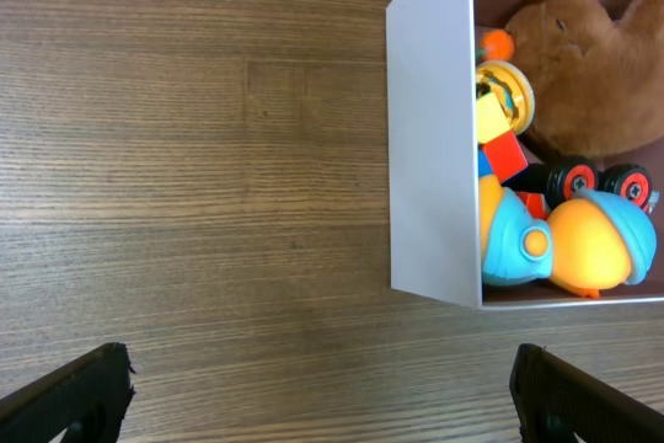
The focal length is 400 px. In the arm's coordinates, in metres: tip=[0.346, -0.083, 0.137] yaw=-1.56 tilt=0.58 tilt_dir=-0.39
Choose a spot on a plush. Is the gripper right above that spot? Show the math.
Plush: pixel (610, 69)
Where the gripper would land: (259, 296)
Error right in the picture ≈ 0.188 m
Error up in the picture ≈ 0.131 m
Picture right, in the arm's axes = (cos(yaw), sin(yaw)) = (cos(-1.56), sin(-1.56)) = (0.011, -1.000)
Picture up, in the arm's axes = (-sin(yaw), cos(yaw)) = (1.000, 0.011)
Move = error right × picture right + error up × picture up = 0.188 × (0.011, -1.000) + 0.131 × (1.000, 0.011) = (0.133, -0.187) m
Goal = tip + move = (0.346, -0.083) + (0.133, -0.187) = (0.479, -0.270) m
Length of the move = √(0.133² + (-0.187)²) = 0.229 m
Lined up (within 0.02 m)? 0.229 ≥ 0.02, so no
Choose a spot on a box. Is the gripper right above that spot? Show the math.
Box: pixel (435, 247)
Where the gripper would land: (259, 296)
Error right in the picture ≈ 0.082 m
Error up in the picture ≈ 0.029 m
Picture right, in the arm's axes = (cos(yaw), sin(yaw)) = (cos(-1.56), sin(-1.56)) = (0.011, -1.000)
Picture up, in the arm's axes = (-sin(yaw), cos(yaw)) = (1.000, 0.011)
Move = error right × picture right + error up × picture up = 0.082 × (0.011, -1.000) + 0.029 × (1.000, 0.011) = (0.030, -0.082) m
Goal = tip + move = (0.346, -0.083) + (0.030, -0.082) = (0.376, -0.165) m
Length of the move = √(0.030² + (-0.082)²) = 0.087 m
Lined up (within 0.02 m)? 0.087 ≥ 0.02, so no
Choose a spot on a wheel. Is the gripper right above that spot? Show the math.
Wheel: pixel (626, 180)
Where the gripper would land: (259, 296)
Error right in the picture ≈ 0.207 m
Error up in the picture ≈ 0.070 m
Picture right, in the arm's axes = (cos(yaw), sin(yaw)) = (cos(-1.56), sin(-1.56)) = (0.011, -1.000)
Picture up, in the arm's axes = (-sin(yaw), cos(yaw)) = (1.000, 0.011)
Move = error right × picture right + error up × picture up = 0.207 × (0.011, -1.000) + 0.070 × (1.000, 0.011) = (0.072, -0.206) m
Goal = tip + move = (0.346, -0.083) + (0.072, -0.206) = (0.418, -0.289) m
Length of the move = √(0.072² + (-0.206)²) = 0.218 m
Lined up (within 0.02 m)? 0.218 ≥ 0.02, so no
